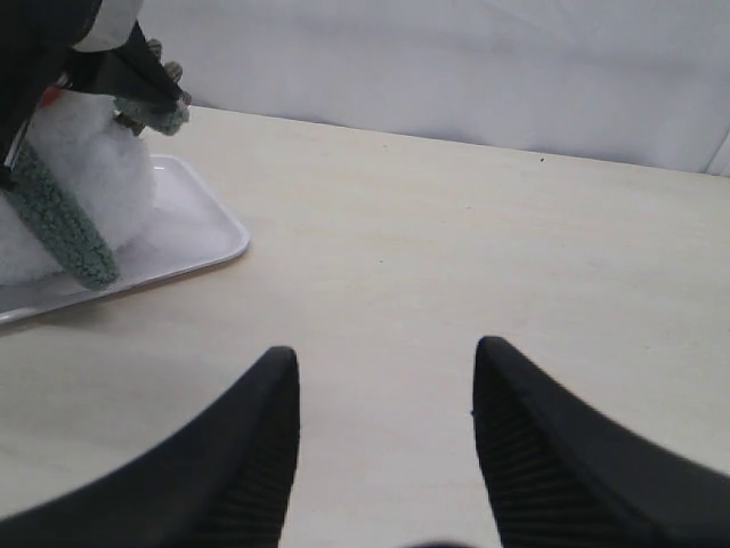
How do the grey-green knit scarf at 63,223 and the white rectangular tray at 211,233 compare, which is closer to the camera? Answer in a sentence. -> Depth-wise, of the grey-green knit scarf at 63,223 and the white rectangular tray at 211,233, the nearer is the grey-green knit scarf.
From where this photo was taken, how far away is the fluffy white plush snowman at 108,172? Measure in millimetres. Answer in a sentence. -> Measured from the camera, the fluffy white plush snowman at 108,172 is 375 mm away.
What's the depth to the point at 570,188? Measure in millimetres. Answer in a sentence. -> The point at 570,188 is at a depth of 614 mm.
Measure the straight-line distance from the point at 641,136 to the white rectangular tray at 211,233. Measure in millimetres. Answer in a sentence. -> The direct distance between the point at 641,136 and the white rectangular tray at 211,233 works out to 513 mm.
Could you estimate how far the point at 683,377 is from the camera? Measure in millimetres. Answer in a sentence. -> The camera sees the point at 683,377 at a depth of 389 mm.
